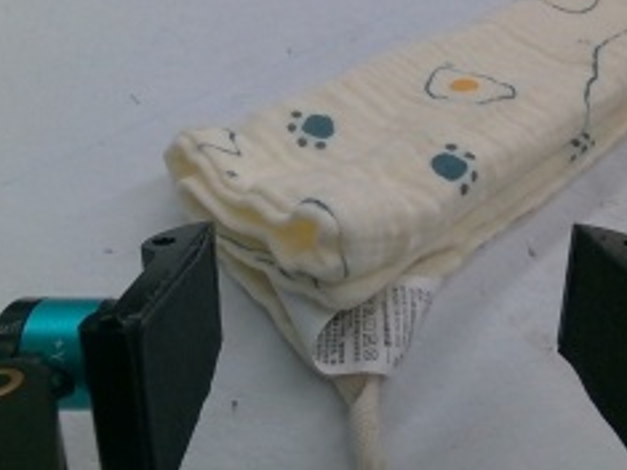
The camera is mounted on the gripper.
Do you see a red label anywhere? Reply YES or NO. NO
What's nearer the camera in this picture, the surface at 513,166 or the surface at 54,86? the surface at 513,166
Say the depth of the surface at 393,287. Round it. Spell it out. six inches
Does the white label sit beyond the 10 inches mark from the camera? Reply YES or NO. NO
